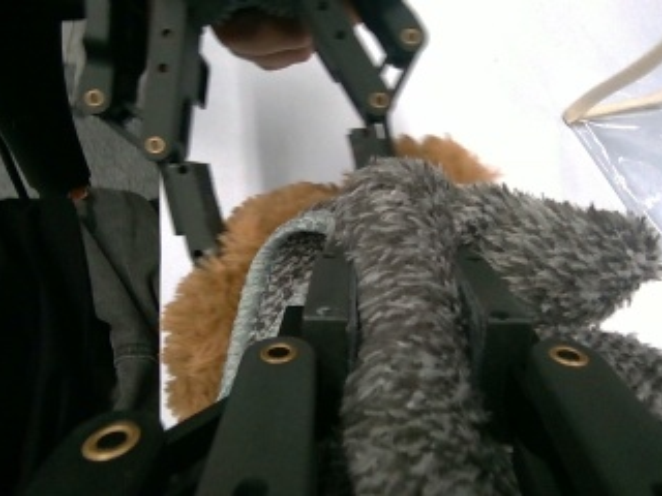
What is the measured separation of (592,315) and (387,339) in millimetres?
65

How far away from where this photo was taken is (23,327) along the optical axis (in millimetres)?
288

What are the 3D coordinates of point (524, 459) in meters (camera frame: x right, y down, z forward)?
(0.028, 0.030, 0.063)

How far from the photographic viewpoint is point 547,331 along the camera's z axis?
0.343 ft

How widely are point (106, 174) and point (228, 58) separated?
0.957m

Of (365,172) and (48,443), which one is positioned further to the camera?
(48,443)

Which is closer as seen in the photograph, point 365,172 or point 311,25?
point 365,172

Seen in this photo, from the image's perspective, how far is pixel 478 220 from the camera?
0.383 ft

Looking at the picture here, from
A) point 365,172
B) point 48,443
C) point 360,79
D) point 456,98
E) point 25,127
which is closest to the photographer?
point 365,172

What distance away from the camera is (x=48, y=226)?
1.188ft

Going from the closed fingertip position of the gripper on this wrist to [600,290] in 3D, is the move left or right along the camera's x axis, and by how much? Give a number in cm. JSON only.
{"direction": "right", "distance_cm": 5.0}

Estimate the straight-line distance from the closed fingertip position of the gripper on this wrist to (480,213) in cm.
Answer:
3.2

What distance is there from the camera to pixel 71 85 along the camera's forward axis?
4.353 feet

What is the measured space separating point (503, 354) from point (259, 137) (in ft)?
0.865

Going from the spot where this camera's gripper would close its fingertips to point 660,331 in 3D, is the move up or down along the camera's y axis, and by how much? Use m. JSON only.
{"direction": "down", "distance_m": 0.038}

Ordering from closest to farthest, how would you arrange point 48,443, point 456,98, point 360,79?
point 360,79, point 48,443, point 456,98

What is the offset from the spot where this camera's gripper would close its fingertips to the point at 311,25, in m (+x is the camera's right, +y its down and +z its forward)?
(-0.020, -0.080, 0.037)

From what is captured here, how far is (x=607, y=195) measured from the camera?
27.8 centimetres

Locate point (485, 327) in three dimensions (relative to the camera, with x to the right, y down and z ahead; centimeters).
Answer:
(2.4, 1.3, 7.0)

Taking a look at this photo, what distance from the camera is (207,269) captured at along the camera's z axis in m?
0.146

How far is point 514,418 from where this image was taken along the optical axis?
0.226 feet

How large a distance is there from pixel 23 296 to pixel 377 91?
27.5cm

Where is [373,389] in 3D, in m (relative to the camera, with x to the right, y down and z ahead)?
(0.006, 0.021, 0.067)

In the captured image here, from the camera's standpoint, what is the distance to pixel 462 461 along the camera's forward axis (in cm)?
6.0

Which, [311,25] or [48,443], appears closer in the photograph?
[311,25]

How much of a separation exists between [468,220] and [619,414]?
68mm

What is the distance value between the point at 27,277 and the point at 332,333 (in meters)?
0.313
